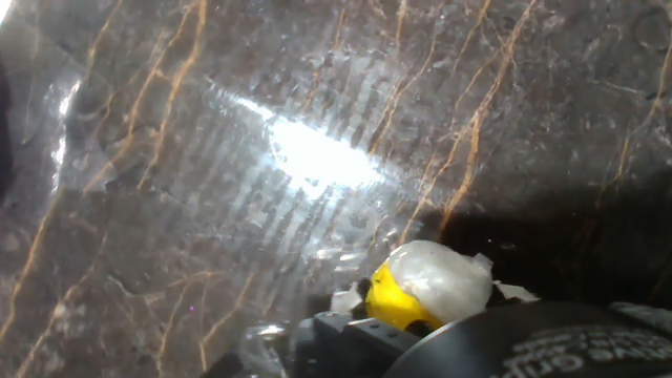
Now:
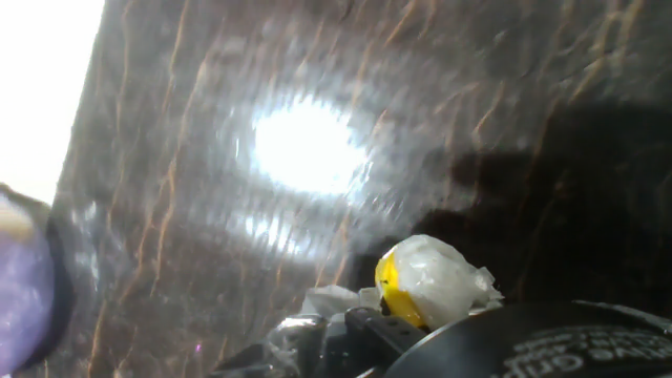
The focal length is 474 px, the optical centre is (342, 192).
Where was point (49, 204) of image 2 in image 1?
[3, 16]
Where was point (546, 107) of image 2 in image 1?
out of view
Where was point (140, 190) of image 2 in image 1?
[150, 10]
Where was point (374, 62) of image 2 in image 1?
out of view
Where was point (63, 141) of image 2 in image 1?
out of view
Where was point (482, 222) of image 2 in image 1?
out of view
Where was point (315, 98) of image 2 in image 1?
out of view
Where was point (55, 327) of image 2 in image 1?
out of view
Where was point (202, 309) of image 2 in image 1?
[219, 220]
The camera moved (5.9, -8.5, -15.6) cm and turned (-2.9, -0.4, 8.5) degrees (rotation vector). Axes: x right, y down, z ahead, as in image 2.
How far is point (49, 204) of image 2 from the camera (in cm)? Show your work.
Match in image 1: (3, 16)
Lens distortion: small
With the camera's turn undone = (3, 16) rotated by (2.9, 0.4, -8.5) degrees = (-22, 42)
Parallax in y = 42 − 204 = -162 px
Pixels from centre = 42 − 192 = -150 px
Depth = (focal length × move down − pixels from centre × move ahead) ÷ parallax = (474 × (-8.5) − (-150) × (-15.6)) ÷ (-162) = (-4029 − 2340) ÷ (-162) = -6369 ÷ (-162) = 39.3 cm
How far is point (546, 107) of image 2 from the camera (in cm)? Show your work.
Match in image 1: out of view, so can't triangulate
Depth by eye ≈ 36.6 cm
